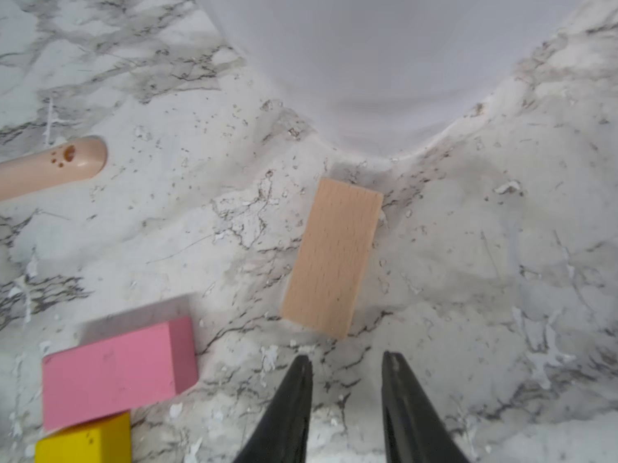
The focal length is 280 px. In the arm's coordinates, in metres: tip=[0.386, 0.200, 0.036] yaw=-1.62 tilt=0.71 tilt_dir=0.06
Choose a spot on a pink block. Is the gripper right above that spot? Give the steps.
Pink block: at (115, 375)
Going straight down, the gripper lands at: (348, 354)
Error right in the picture ≈ -0.097 m
Error up in the picture ≈ -0.007 m
Picture right, in the arm's axes = (cos(yaw), sin(yaw)) = (cos(-1.62), sin(-1.62)) = (-0.049, -0.999)
Picture up, in the arm's axes = (-sin(yaw), cos(yaw)) = (0.999, -0.049)
Move = error right × picture right + error up × picture up = -0.097 × (-0.049, -0.999) + (-0.007) × (0.999, -0.049) = (-0.002, 0.097) m
New position = tip + move = (0.386, 0.200) + (-0.002, 0.097) = (0.384, 0.297) m
Distance to move = √((-0.002)² + 0.097²) = 0.097 m
Lined up (within 0.02 m)? 0.097 ≥ 0.02, so no
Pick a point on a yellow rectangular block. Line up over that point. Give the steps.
Yellow rectangular block: at (96, 441)
Going straight down, the gripper lands at: (348, 354)
Error right in the picture ≈ -0.102 m
Error up in the picture ≈ -0.030 m
Picture right, in the arm's axes = (cos(yaw), sin(yaw)) = (cos(-1.62), sin(-1.62)) = (-0.049, -0.999)
Picture up, in the arm's axes = (-sin(yaw), cos(yaw)) = (0.999, -0.049)
Move = error right × picture right + error up × picture up = -0.102 × (-0.049, -0.999) + (-0.030) × (0.999, -0.049) = (-0.025, 0.103) m
New position = tip + move = (0.386, 0.200) + (-0.025, 0.103) = (0.361, 0.303) m
Distance to move = √((-0.025)² + 0.103²) = 0.106 m
Lined up already (within 0.02 m)? 0.106 ≥ 0.02, so no
